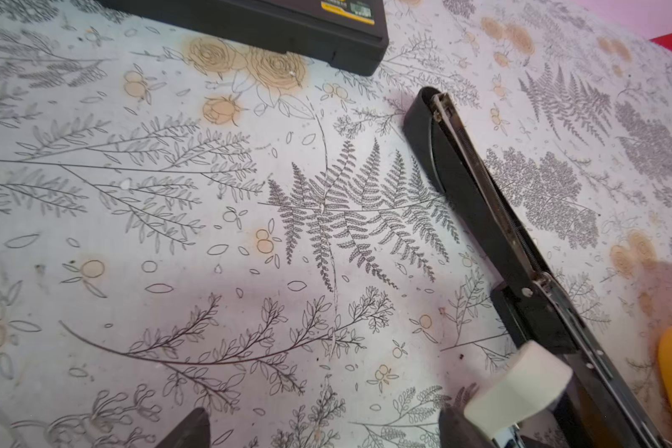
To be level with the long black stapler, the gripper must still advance 8 cm.
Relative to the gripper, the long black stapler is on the right.
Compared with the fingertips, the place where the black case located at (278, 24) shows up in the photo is higher.
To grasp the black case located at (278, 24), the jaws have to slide left.
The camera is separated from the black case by 18 cm.
